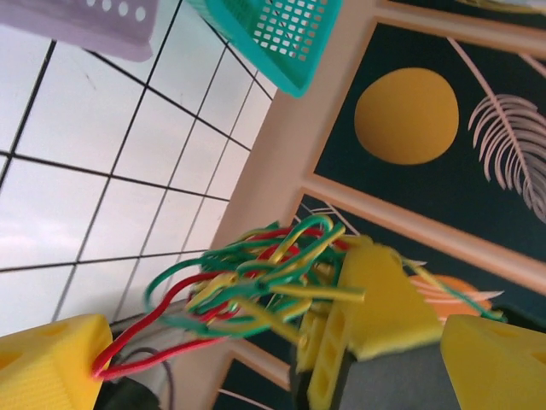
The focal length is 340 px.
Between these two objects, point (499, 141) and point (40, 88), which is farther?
point (499, 141)

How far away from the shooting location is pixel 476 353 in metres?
0.08

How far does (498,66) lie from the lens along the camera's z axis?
563 mm

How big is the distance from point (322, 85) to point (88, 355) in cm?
64.8

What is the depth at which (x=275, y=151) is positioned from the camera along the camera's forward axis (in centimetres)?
67.2

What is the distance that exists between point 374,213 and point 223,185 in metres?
0.27

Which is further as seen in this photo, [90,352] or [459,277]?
[459,277]

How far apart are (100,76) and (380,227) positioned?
487 millimetres

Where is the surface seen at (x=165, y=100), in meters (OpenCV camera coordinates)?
(-0.119, -0.119, 0.377)

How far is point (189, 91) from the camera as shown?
0.41 meters

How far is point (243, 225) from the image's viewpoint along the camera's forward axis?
0.68 meters

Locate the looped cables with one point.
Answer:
[256, 278]

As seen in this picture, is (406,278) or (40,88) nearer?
(406,278)

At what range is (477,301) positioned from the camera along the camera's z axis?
545 mm

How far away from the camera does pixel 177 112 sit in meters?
0.40

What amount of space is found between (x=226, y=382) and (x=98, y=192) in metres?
0.49

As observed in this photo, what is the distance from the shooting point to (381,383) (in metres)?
0.11

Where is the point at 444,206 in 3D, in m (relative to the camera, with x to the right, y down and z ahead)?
(0.296, -0.001, 0.572)
